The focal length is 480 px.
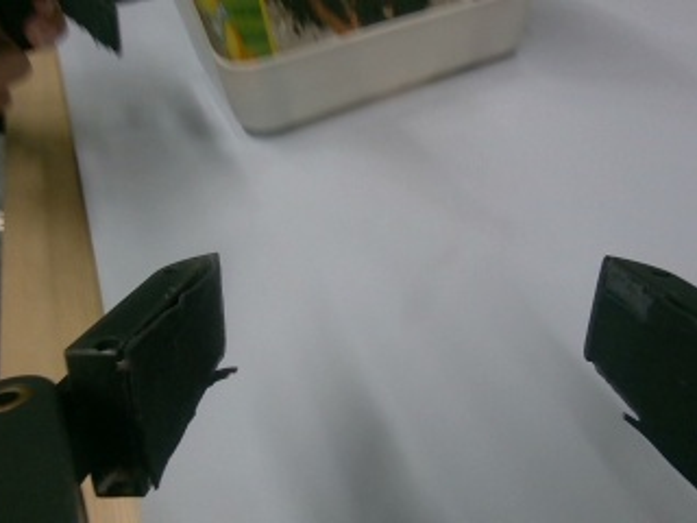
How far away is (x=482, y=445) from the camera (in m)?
0.163

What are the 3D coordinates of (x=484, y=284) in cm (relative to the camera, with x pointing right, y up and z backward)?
(6.0, -1.0, -20.8)

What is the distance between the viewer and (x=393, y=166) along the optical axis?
0.269 metres

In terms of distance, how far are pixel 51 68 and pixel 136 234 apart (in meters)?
0.279

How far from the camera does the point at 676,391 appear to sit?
72mm

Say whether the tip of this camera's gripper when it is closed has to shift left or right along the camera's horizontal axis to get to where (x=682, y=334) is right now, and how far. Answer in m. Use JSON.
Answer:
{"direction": "right", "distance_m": 0.040}

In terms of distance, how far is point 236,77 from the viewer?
259 mm

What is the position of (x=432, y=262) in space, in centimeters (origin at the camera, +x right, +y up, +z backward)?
(3.9, -0.1, -21.9)

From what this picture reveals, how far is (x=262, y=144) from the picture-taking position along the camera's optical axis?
29.3cm

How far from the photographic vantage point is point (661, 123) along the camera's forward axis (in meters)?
0.274

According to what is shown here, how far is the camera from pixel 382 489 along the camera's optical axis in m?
0.157

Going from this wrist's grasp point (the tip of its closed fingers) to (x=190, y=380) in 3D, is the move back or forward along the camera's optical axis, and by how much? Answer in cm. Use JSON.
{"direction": "back", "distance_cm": 3.2}

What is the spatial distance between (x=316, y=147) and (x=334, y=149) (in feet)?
0.036

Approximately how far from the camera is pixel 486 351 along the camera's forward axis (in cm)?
18.6

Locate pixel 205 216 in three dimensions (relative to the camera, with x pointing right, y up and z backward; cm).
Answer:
(-7.6, 2.4, -25.6)

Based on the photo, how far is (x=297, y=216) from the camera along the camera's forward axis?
249mm

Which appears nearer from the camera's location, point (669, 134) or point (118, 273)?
point (118, 273)

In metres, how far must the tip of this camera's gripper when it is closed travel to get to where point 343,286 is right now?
0.104

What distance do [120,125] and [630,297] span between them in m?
0.334

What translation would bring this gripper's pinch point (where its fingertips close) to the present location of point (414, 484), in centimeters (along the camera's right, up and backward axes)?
(1.1, -6.8, -4.5)

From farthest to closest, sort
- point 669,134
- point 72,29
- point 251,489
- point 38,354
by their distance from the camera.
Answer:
1. point 72,29
2. point 669,134
3. point 38,354
4. point 251,489

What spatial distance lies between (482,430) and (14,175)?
34.3 cm

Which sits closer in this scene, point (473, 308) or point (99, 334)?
point (99, 334)

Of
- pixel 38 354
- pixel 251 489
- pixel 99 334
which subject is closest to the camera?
pixel 99 334

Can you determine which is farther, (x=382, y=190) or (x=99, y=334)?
(x=382, y=190)

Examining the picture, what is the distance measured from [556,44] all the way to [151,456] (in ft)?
1.263

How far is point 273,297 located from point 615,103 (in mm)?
245
